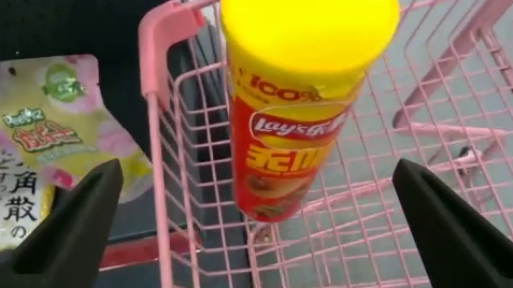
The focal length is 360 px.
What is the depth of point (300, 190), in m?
0.25
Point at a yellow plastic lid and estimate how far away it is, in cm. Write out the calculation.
Location: (314, 33)
Edge pixels: (228, 42), (388, 42)
Size in pixels = 388 - 228 = 160 px
Actual size ≈ 6.1 cm
Depth = focal length × actual size / size in pixels = 360 × 6.1 / 160 = 13.7 cm
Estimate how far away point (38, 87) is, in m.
0.32
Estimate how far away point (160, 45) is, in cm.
27.6
